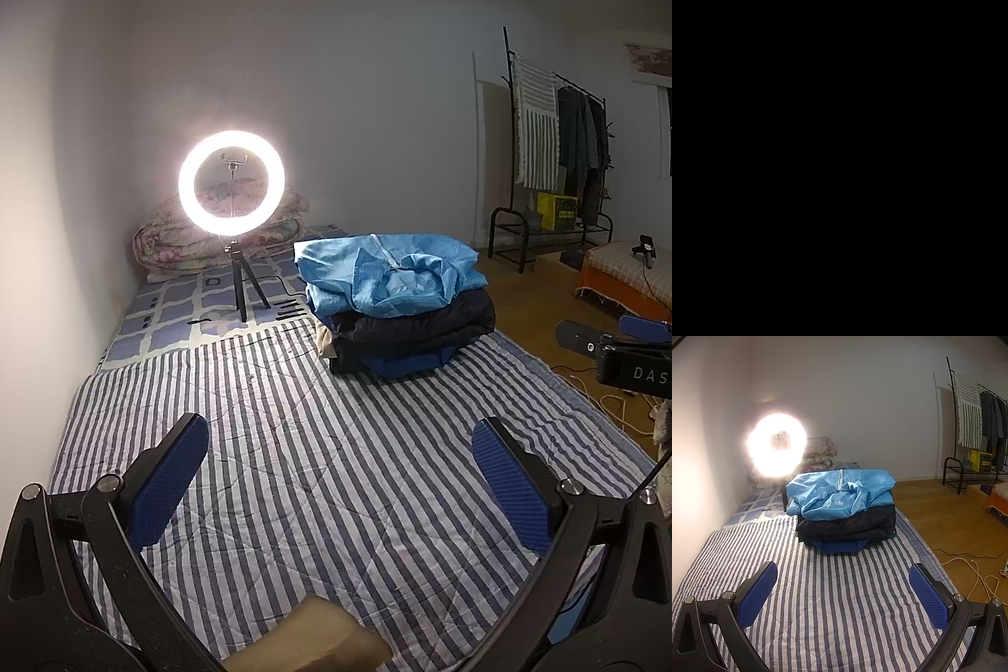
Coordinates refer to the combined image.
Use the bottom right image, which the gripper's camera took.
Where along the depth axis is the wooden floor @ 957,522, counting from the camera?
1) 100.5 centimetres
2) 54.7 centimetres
1)
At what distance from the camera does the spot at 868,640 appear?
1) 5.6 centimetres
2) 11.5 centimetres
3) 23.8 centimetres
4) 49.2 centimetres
3)
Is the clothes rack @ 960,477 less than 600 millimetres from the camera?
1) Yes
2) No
2)
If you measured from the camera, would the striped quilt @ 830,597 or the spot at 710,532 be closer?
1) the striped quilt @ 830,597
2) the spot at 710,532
1)
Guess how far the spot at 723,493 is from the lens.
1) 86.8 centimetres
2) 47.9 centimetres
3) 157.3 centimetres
1)
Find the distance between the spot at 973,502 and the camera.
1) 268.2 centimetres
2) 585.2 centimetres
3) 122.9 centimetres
3)
